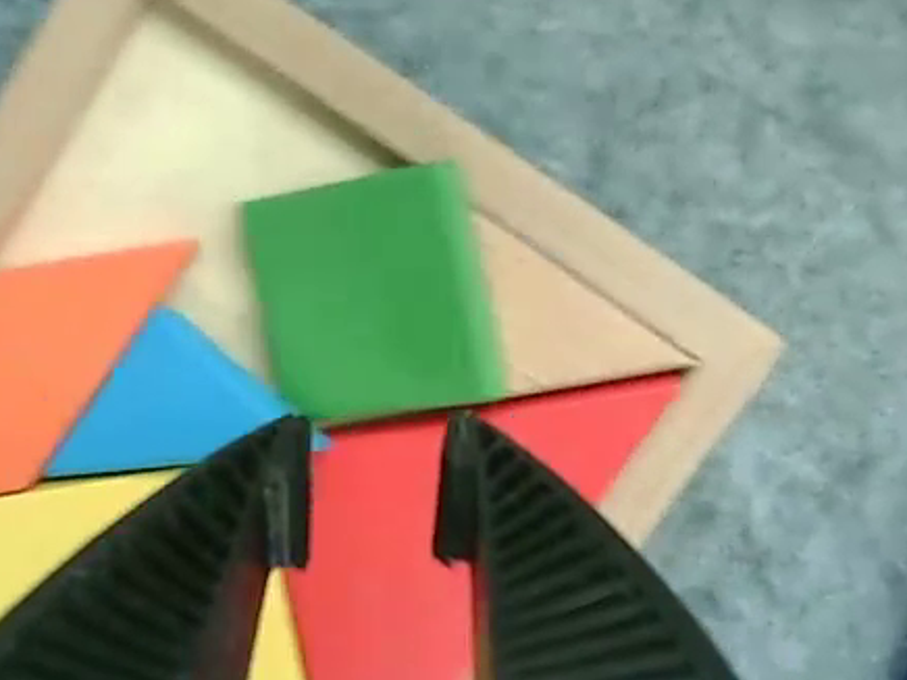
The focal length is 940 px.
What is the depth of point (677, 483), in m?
0.15
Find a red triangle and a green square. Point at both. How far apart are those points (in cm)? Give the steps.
Red triangle: at (381, 612), depth: about 15.0 cm
Green square: at (373, 294), depth: about 14.0 cm
Difference across the image: about 5.1 cm
Depth difference = 15.0 - 14.0 = 1.0 cm
Total distance = sqrt(difference across the image^2 + depth difference^2) = sqrt(5.1^2 + 1.0^2) = 5.2 cm
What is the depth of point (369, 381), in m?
0.14
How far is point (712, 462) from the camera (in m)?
0.15
